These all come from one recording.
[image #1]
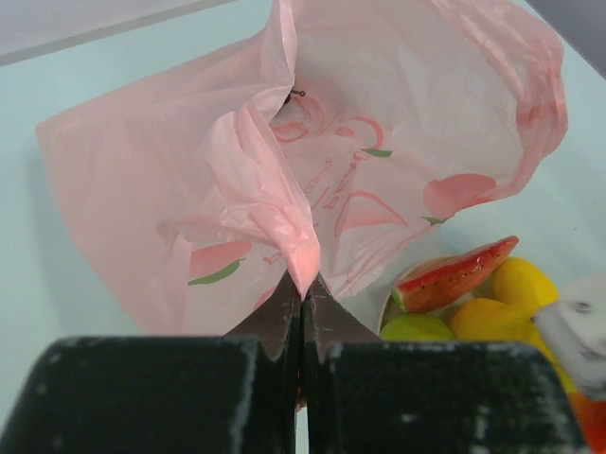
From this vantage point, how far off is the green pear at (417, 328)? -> 33.0 cm.
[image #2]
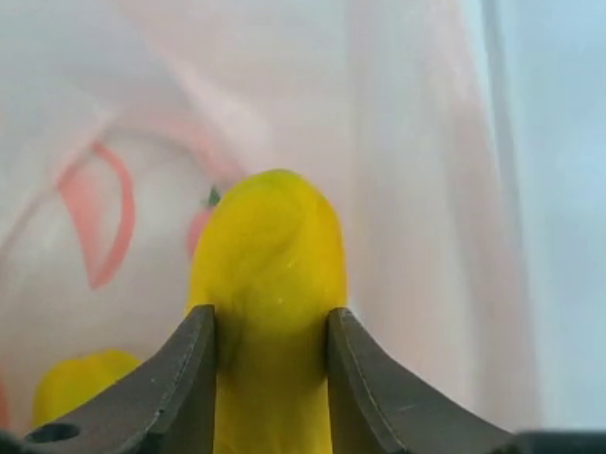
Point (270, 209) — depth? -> 14.4 cm.
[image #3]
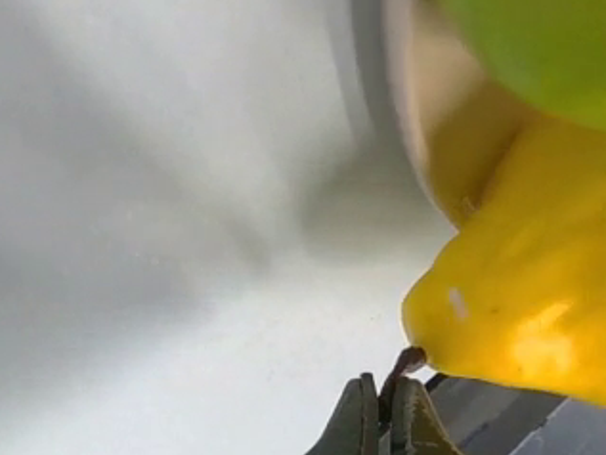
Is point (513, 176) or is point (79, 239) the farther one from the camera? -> Point (513, 176).
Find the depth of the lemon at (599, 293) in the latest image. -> 15.2 cm.
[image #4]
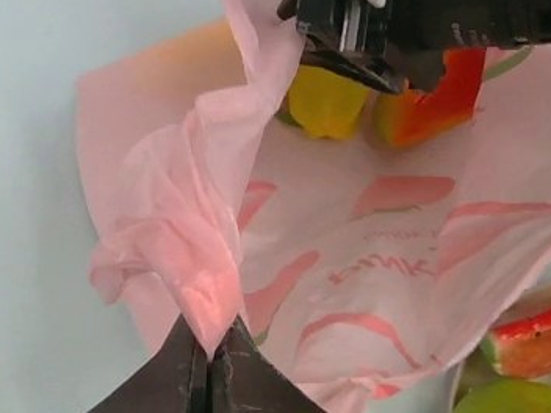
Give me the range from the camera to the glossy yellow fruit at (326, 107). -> 41.0 cm.
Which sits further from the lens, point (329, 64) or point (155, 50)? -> Point (155, 50).
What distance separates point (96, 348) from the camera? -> 37.8 cm.
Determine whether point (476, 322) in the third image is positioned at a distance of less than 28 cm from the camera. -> Yes.
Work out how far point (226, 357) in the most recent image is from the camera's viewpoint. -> 10.7 cm.
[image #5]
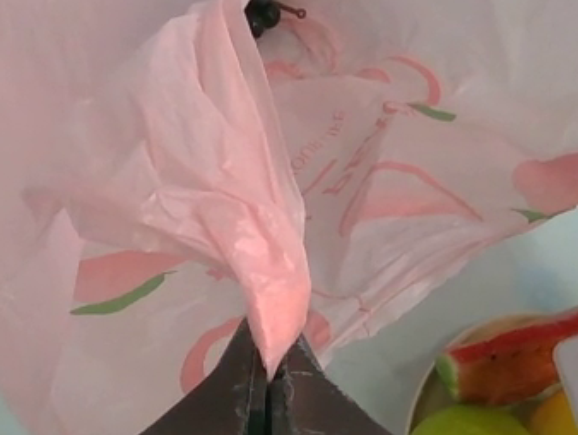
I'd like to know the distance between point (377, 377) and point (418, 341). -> 3.8 cm.
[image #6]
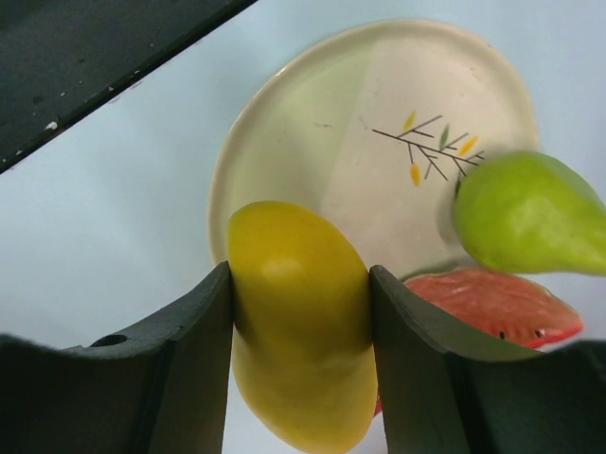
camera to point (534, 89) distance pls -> 22.5 cm.
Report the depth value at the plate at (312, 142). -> 19.7 cm.
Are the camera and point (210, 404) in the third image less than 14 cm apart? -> No.
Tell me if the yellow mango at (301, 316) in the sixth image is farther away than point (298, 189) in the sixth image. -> No.
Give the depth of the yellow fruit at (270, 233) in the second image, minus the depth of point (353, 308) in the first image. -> -25.7 cm.
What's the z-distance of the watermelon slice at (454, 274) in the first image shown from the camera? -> 36.6 cm.
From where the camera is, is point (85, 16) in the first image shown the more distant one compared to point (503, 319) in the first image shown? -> Yes.
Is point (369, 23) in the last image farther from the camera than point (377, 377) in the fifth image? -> No.
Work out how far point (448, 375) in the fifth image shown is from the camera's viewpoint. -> 35.2 cm.
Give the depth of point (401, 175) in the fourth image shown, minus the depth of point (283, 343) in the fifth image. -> 29.4 cm.
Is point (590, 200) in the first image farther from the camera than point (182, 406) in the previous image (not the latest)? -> Yes.
